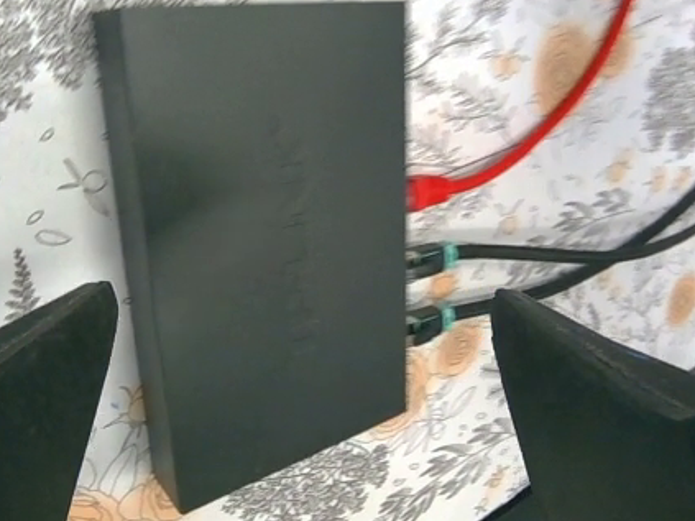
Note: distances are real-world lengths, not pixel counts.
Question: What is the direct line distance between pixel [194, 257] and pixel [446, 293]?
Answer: 14.5 centimetres

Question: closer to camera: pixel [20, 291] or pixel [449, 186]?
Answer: Pixel [20, 291]

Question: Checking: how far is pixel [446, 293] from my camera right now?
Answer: 30.2 centimetres

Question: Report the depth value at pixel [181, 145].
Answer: 17.7 centimetres

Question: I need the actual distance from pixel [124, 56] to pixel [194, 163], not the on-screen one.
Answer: 3.5 centimetres

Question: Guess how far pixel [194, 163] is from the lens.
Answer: 18.1 centimetres

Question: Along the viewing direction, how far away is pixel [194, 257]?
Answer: 18.9 centimetres

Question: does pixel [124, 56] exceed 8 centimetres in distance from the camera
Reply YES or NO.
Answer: YES

